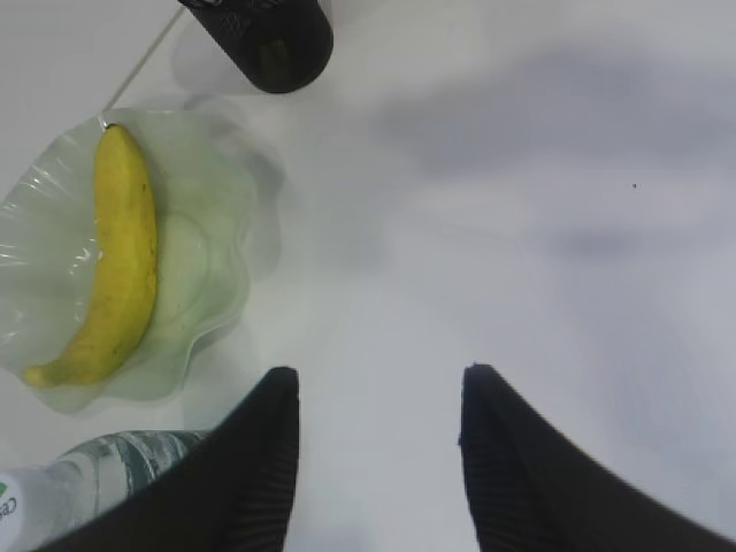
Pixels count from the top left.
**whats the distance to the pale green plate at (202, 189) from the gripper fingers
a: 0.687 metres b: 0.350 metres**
b: 0.350 metres

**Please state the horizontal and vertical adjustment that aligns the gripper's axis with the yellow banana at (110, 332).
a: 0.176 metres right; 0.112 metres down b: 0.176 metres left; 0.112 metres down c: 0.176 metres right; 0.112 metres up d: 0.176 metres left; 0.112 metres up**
b: 0.176 metres left; 0.112 metres down

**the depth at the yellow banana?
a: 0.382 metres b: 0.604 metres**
a: 0.382 metres

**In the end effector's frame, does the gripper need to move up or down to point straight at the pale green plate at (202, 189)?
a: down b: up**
a: down

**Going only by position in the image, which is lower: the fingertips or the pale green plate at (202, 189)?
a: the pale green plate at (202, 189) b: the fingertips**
b: the fingertips

